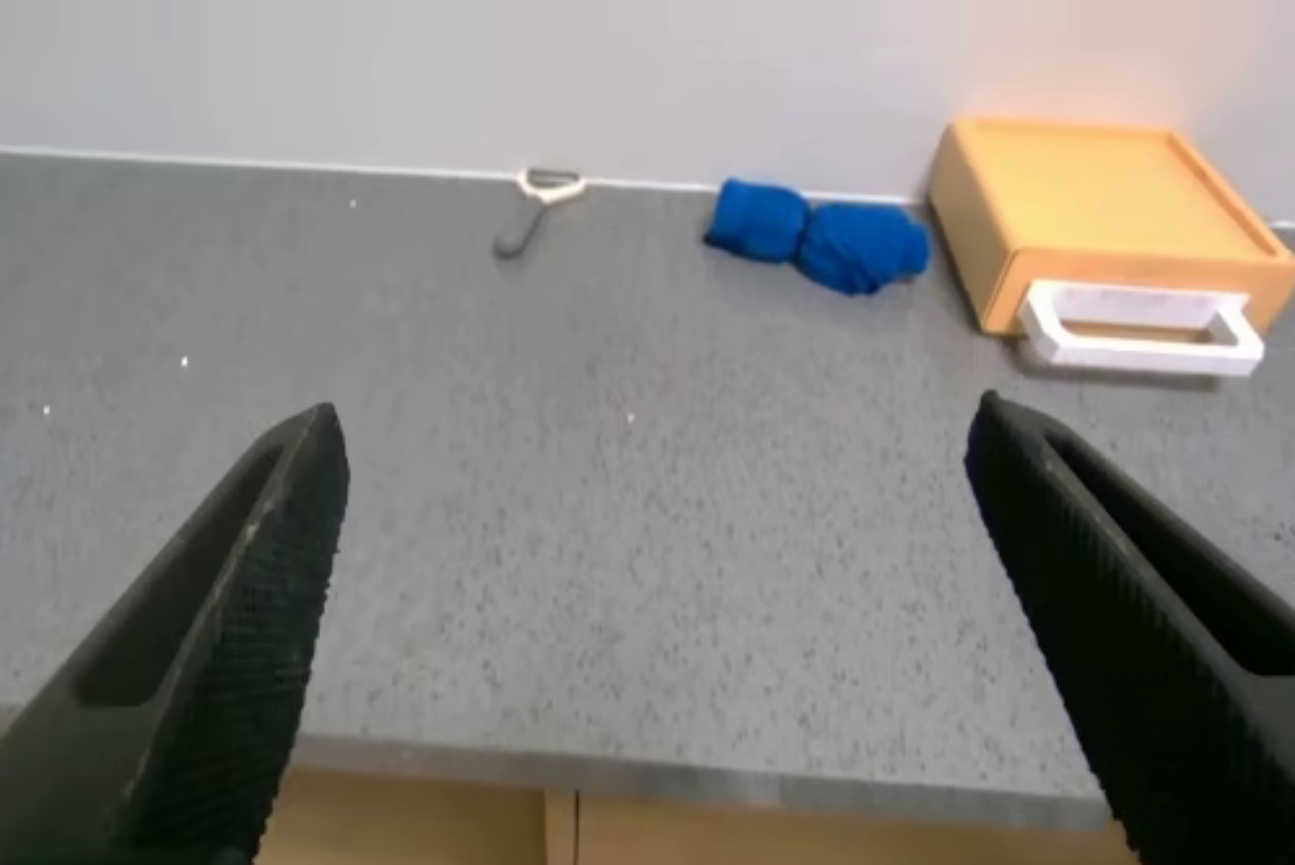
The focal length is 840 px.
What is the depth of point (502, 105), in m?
0.748
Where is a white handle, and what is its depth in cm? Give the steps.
Position in the image: (1088, 302)
Edge pixels: (1023, 320), (1258, 337)
Apparent size = sqrt((1258 - 1023)^2 + (337 - 320)^2) = 236 px
Real size: about 15.5 cm
Distance from the camera = focal length * real size / apparent size = 840 * 15.5 / 236 = 55.2 cm
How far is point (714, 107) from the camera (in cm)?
73.4
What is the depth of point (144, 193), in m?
0.764
